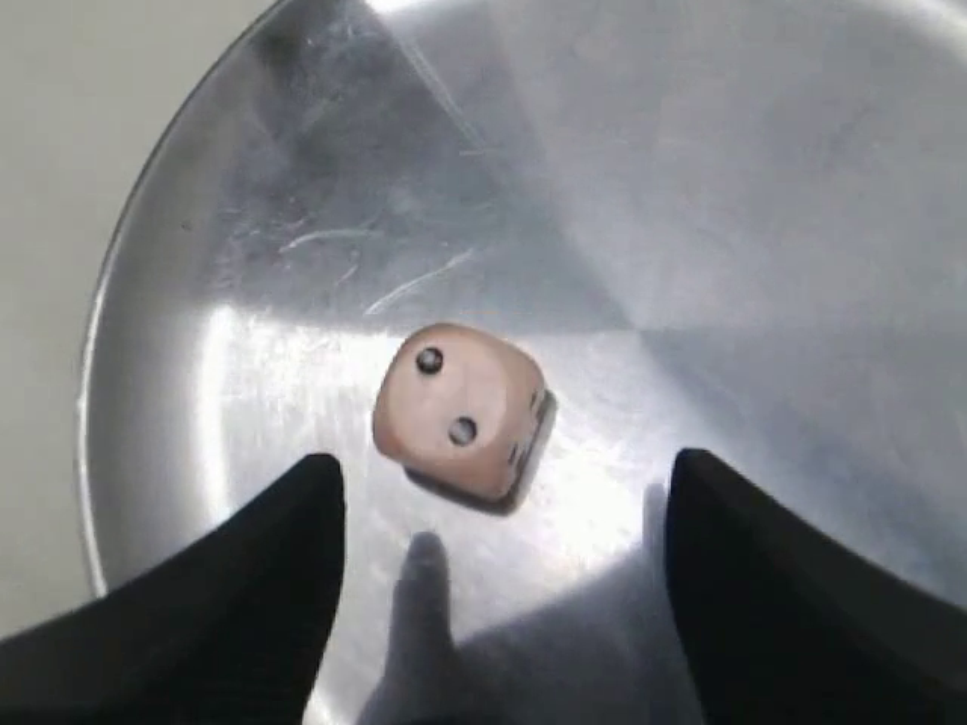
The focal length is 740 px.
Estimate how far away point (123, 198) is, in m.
0.209
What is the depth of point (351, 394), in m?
0.177
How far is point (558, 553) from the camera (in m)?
0.158
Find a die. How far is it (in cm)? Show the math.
Pixel: (461, 399)
Edge pixels: (385, 374), (533, 441)
Span in the image = √((533 - 385)² + (441 - 374)²) = 162 px
Real span ≈ 3.3 cm
Depth = focal length × real span / span in the image = 740 × 3.3 / 162 = 15.1 cm
